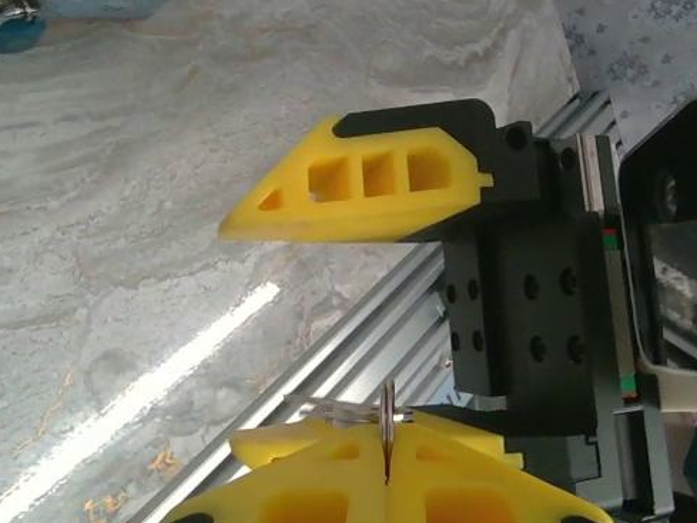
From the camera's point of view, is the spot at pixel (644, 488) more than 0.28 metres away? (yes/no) No.
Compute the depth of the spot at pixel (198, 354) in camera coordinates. The spot at pixel (198, 354) sits about 0.350 metres away.
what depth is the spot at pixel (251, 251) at Roughly 0.374 metres from the viewpoint.
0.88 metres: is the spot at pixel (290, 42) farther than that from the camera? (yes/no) No.
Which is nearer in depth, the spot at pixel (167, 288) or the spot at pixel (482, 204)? The spot at pixel (482, 204) is nearer.
